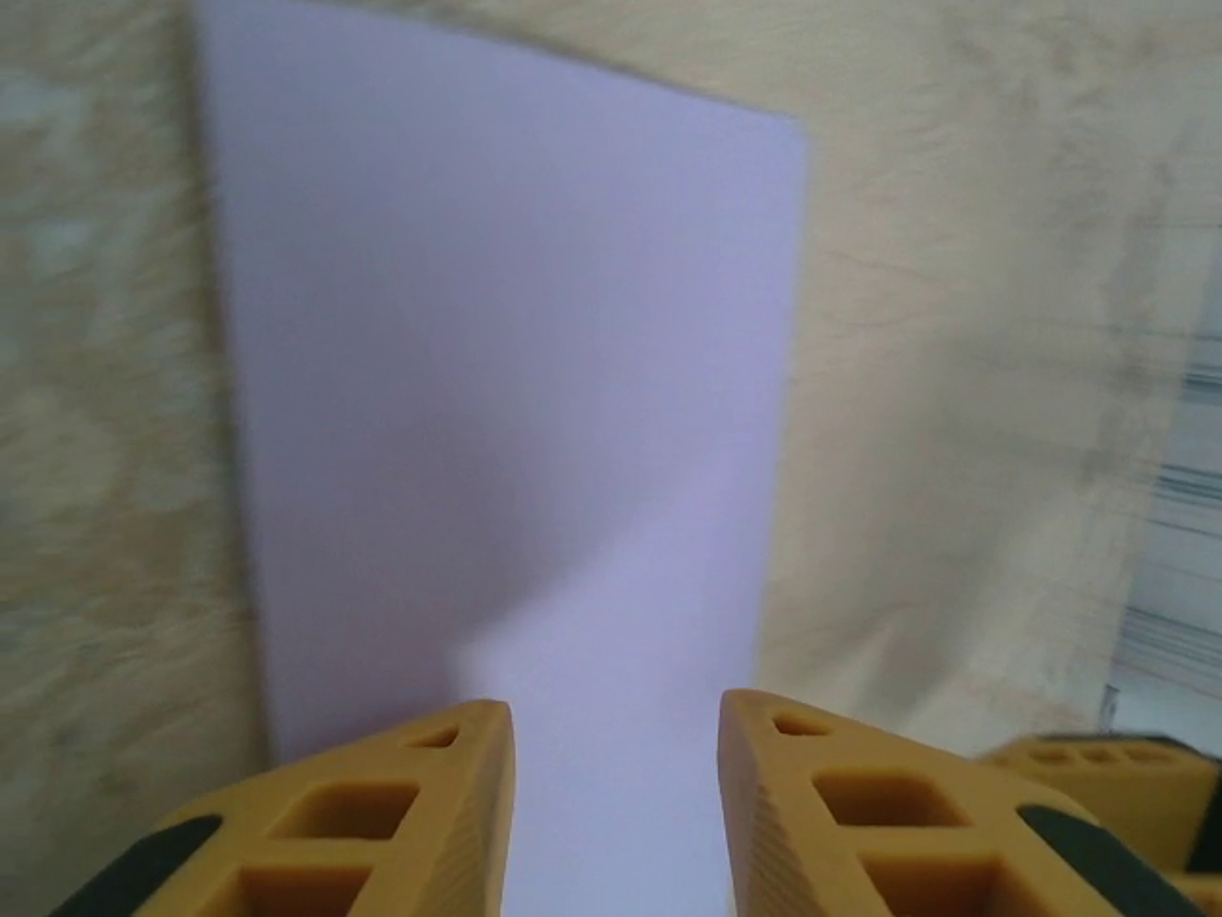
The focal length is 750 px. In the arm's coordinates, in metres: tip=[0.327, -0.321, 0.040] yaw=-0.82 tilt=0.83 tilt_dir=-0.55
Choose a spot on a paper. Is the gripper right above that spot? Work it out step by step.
Paper: at (510, 262)
Where the gripper would land: (509, 667)
Offset right in the picture ≈ 0.001 m
Offset up in the picture ≈ 0.057 m
Picture right, in the arm's axes = (cos(yaw), sin(yaw)) = (cos(-0.82), sin(-0.82)) = (0.682, -0.731)
Picture up, in the arm's axes = (-sin(yaw), cos(yaw)) = (0.731, 0.682)
Move = offset right * picture right + offset up * picture up = 0.001 * (0.682, -0.731) + 0.057 * (0.731, 0.682) = (0.042, 0.038) m
Goal = tip + move = (0.327, -0.321) + (0.042, 0.038) = (0.369, -0.283) m
Length of the move = sqrt(0.042^2 + 0.038^2) = 0.057 m
Lined up (within 0.02 m)? 0.057 >= 0.02, so no
